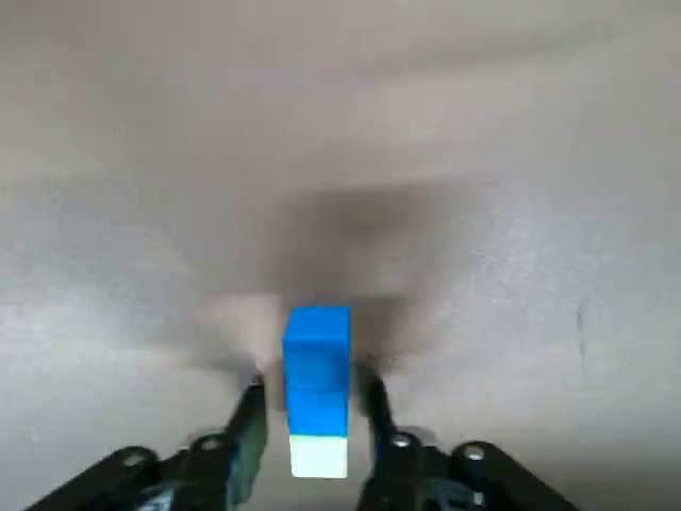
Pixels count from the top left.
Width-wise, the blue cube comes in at 0.020 m.
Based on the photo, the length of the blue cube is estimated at 0.058 m.
